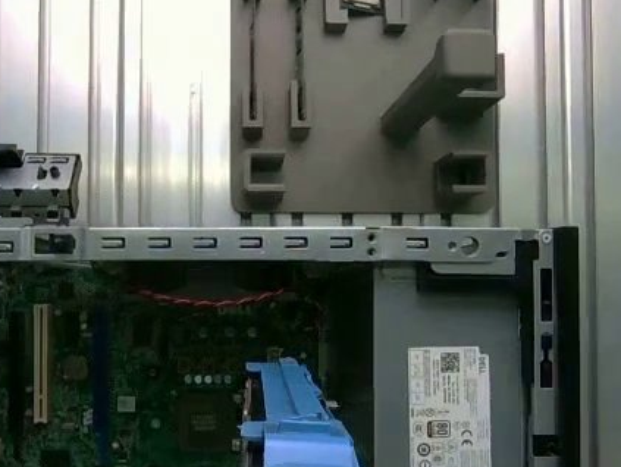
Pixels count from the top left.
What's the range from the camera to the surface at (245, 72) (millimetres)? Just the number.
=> 462
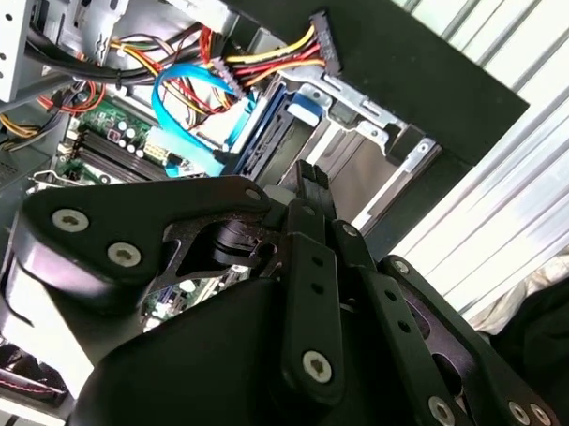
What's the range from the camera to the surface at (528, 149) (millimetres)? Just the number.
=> 350
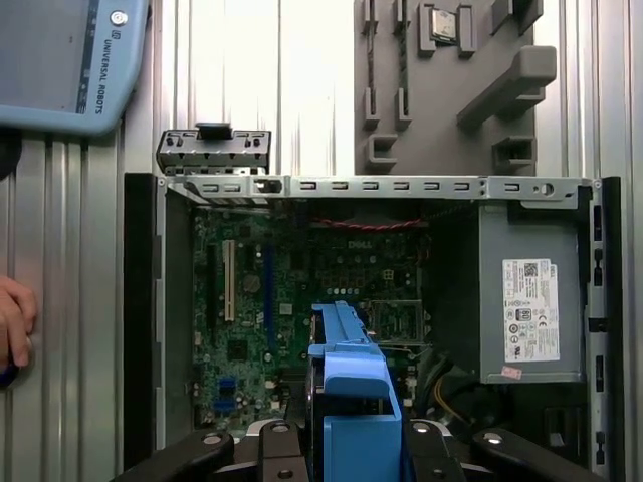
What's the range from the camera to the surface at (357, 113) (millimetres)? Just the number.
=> 457
